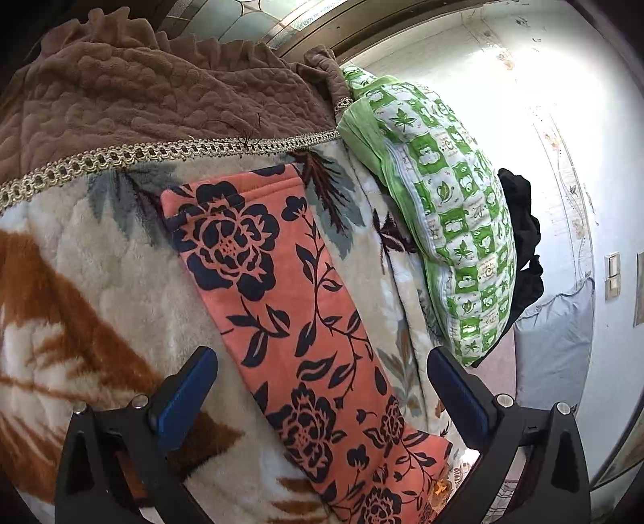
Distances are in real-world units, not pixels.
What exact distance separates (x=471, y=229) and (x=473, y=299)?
0.111 metres

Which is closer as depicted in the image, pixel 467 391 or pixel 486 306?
pixel 467 391

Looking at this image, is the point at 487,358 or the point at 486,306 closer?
the point at 486,306

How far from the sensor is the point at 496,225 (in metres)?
0.281

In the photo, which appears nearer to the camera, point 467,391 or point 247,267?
point 467,391

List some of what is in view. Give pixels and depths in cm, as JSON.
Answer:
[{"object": "floral garment", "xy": [305, 322], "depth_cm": 16.9}]

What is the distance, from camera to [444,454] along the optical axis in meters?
0.220

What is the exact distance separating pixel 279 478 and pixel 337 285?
154 millimetres

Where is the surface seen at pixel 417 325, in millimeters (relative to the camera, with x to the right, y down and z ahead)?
(130, 66, 313)

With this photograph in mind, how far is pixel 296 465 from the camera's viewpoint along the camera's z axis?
129 millimetres

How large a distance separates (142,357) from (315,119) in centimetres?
28.6

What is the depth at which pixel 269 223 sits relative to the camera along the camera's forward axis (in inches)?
6.42

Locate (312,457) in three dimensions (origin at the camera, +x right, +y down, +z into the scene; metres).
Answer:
(-0.005, 0.119, 0.131)

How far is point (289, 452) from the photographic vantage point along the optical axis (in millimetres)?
124

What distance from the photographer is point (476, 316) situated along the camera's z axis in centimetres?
33.7

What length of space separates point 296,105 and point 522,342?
0.811 metres

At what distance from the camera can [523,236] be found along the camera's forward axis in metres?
0.350

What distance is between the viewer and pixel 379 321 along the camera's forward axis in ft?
0.876
